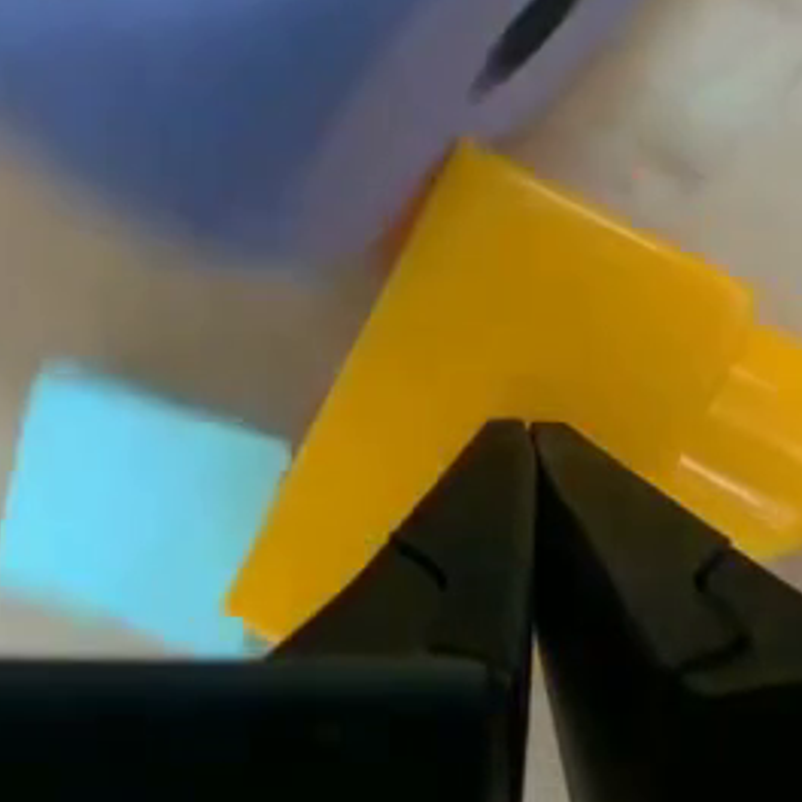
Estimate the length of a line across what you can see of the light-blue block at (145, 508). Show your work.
Actual span ≈ 3.0 cm
Edges: (110, 614), (178, 409)
Apparent span = √((178 − 110)² + (614 − 409)²) = 216 px
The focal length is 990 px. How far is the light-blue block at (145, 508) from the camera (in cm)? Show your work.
Distance from the camera = focal length × actual span / apparent span = 990 × 3.0 / 216 = 13.8 cm
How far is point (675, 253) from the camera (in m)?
0.11
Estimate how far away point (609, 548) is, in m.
0.07
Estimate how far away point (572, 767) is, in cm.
8.6
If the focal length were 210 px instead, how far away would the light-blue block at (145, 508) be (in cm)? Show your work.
Distance from the camera = focal length × actual span / apparent span = 210 × 3.0 / 216 = 2.9 cm
